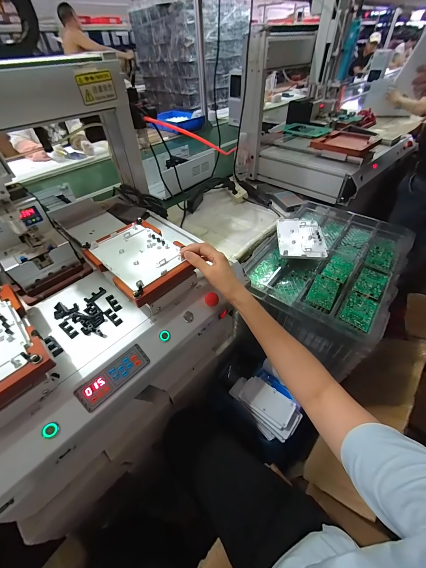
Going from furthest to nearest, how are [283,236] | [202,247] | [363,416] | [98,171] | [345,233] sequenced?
[98,171], [345,233], [283,236], [202,247], [363,416]

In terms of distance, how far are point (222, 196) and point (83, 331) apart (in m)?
0.859

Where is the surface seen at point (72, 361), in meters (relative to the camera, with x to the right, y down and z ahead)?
(-0.238, 0.132, 0.395)

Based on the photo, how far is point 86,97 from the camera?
0.500m

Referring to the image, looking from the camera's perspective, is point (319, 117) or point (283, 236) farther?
point (319, 117)

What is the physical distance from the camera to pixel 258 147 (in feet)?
3.282

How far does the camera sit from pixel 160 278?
1.423 ft

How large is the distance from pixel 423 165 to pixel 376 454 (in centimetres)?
108.3

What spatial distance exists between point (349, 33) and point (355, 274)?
893 mm

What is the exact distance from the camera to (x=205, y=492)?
546 mm

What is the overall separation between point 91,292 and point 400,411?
0.867 meters

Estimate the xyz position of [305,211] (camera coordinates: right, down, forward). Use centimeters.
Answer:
(35.2, -27.4, 88.1)

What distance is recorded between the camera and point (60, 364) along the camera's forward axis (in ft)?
1.285

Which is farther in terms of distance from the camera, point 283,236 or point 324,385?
point 283,236

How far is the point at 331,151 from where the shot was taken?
89.1cm

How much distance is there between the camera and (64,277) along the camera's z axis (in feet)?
1.696

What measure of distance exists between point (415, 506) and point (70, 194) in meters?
1.250

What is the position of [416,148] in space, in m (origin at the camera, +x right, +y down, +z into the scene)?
(0.856, -0.568, 0.977)

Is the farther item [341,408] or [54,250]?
[54,250]

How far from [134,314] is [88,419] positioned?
0.595ft

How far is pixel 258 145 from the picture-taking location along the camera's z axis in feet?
3.263

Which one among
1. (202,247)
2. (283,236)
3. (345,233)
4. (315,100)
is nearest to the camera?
(202,247)

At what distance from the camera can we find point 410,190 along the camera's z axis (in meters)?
0.929
